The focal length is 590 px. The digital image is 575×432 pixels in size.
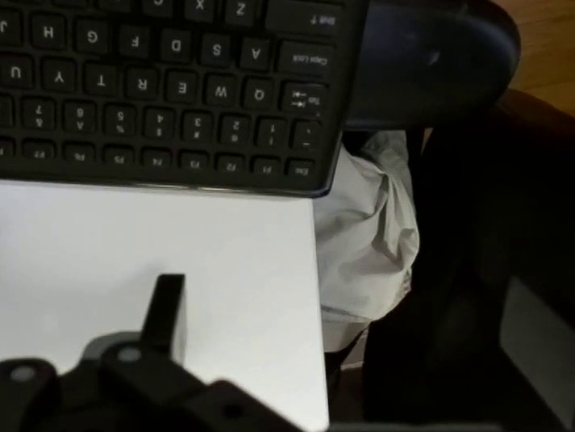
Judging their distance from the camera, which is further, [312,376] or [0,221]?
[312,376]

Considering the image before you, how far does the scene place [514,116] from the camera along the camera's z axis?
1.792 feet

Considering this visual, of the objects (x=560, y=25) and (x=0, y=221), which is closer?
(x=0, y=221)

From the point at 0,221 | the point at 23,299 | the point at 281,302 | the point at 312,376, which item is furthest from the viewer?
the point at 312,376

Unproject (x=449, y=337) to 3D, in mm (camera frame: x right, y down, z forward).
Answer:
(166, 126, 631)

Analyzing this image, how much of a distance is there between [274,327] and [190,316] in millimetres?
56

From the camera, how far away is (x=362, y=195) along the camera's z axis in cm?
55.9

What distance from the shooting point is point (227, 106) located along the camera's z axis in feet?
0.96

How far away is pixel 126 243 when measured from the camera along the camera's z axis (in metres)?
0.33

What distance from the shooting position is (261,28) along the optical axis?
0.28m

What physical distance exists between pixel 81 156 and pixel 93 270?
0.08 meters

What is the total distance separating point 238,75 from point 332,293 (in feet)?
1.21

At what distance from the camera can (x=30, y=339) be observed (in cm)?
34.7

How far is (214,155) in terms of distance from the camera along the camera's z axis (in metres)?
0.30

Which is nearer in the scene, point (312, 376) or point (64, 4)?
point (64, 4)

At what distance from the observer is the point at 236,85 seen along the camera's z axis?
0.29 m

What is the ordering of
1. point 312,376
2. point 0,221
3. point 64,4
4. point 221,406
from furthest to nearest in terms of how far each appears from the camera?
point 312,376 > point 0,221 > point 64,4 > point 221,406

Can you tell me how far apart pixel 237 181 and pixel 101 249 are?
0.09 meters

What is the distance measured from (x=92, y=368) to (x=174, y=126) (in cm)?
19.5

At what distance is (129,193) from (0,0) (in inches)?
4.53

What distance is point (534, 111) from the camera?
55.0 centimetres

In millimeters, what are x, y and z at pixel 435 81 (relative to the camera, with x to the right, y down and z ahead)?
(97, -89, 408)

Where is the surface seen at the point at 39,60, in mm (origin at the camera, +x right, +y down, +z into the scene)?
(-114, -72, 264)
